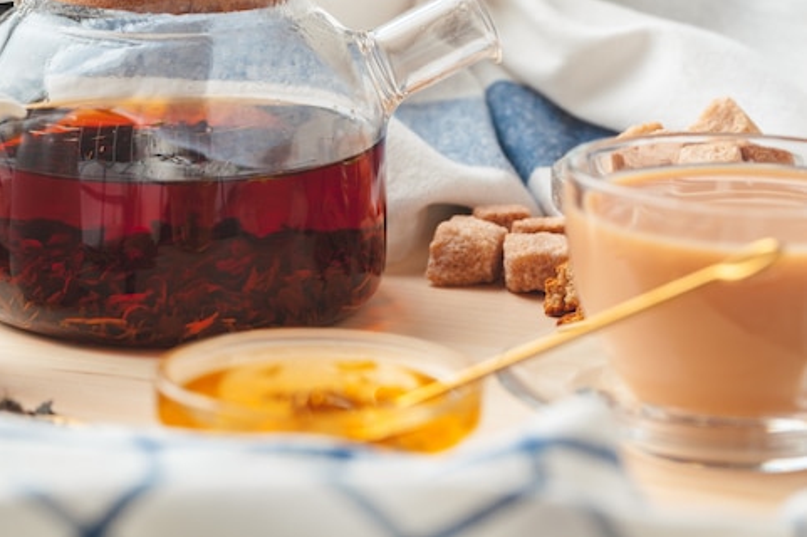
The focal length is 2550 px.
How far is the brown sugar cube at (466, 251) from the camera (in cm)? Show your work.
Endpoints: (428, 251), (502, 251)
Actual span ≈ 2.3 cm
Span in pixels = 502 − 428 = 74 px
Depth = focal length × actual span ÷ span in pixels = 2550 × 2.3 ÷ 74 = 79.3 cm
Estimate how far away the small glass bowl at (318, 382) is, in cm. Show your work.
Endpoints: (156, 368), (481, 399)
Actual span ≈ 8.3 cm
Span in pixels = √((481 − 156)² + (399 − 368)²) = 326 px
Depth = focal length × actual span ÷ span in pixels = 2550 × 8.3 ÷ 326 = 64.9 cm
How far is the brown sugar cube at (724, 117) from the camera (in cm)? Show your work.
Endpoints: (687, 128), (759, 130)
Actual span ≈ 2.2 cm
Span in pixels = √((759 − 687)² + (130 − 128)²) = 72 px
Depth = focal length × actual span ÷ span in pixels = 2550 × 2.2 ÷ 72 = 77.9 cm
